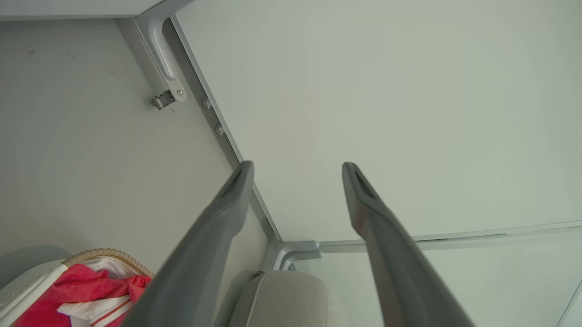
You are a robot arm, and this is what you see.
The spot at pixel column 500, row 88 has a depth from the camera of 19.6 in.
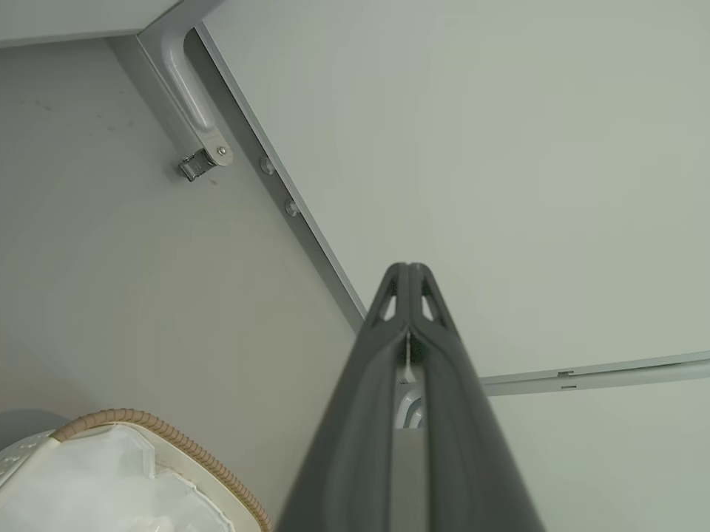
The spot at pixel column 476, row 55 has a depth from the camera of 19.4 in.
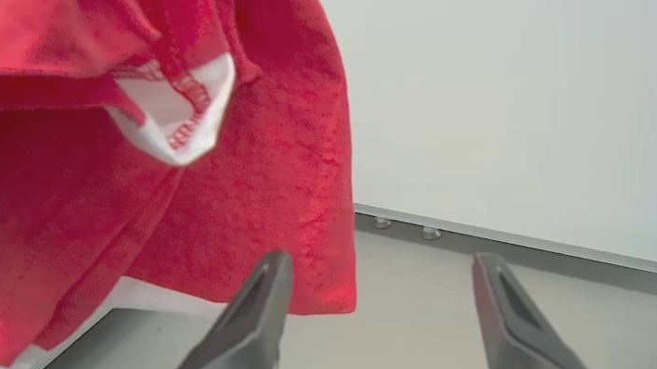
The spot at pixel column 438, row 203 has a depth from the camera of 29.6 in.
